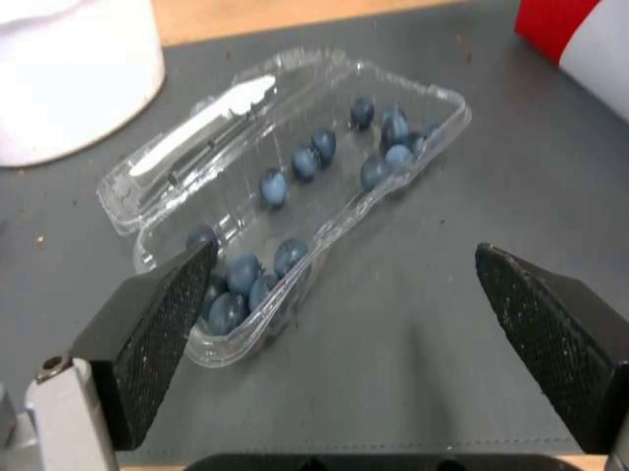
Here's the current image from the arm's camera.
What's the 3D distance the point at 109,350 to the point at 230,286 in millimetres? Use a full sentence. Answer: Going straight from the point at 109,350 to the point at 230,286 covers 96 mm.
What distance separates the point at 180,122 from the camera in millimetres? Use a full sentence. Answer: In camera coordinates, the point at 180,122 has a depth of 305 mm.
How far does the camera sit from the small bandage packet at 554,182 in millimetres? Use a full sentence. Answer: I don't see the small bandage packet anywhere in the frame.
